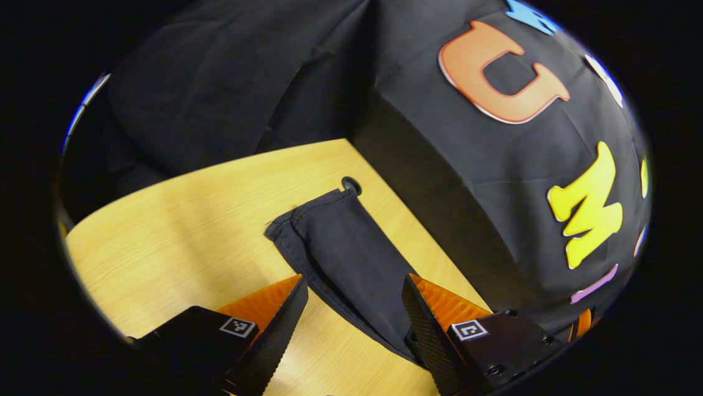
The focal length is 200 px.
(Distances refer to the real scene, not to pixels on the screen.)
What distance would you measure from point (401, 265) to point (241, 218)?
1.045ft

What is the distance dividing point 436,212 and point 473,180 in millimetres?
146

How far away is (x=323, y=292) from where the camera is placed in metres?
0.254

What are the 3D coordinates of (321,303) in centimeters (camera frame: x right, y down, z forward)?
(-4.5, 16.9, 24.3)

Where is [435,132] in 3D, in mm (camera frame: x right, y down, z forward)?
(186, -168, 395)

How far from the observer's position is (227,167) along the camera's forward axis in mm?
284

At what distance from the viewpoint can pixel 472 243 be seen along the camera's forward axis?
1.536 feet

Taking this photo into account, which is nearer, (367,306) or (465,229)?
(367,306)

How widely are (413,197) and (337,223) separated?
26.8 centimetres

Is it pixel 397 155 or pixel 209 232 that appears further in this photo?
pixel 397 155

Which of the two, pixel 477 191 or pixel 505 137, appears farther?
pixel 477 191

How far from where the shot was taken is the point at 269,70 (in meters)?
0.419

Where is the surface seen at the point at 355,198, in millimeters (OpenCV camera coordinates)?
(8, 1, 411)

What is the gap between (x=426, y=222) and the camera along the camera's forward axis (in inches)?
21.19

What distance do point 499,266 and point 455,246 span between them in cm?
16.9

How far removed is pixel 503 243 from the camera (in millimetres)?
404

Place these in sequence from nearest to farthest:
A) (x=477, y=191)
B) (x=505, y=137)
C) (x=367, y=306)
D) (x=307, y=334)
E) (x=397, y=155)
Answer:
(x=307, y=334), (x=367, y=306), (x=505, y=137), (x=477, y=191), (x=397, y=155)

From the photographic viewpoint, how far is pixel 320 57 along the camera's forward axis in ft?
1.422

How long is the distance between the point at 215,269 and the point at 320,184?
272 mm

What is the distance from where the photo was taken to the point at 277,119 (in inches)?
23.82

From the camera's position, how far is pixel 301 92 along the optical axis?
524 millimetres

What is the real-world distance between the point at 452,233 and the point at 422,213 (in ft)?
0.361

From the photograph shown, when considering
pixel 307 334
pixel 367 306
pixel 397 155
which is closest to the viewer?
pixel 307 334
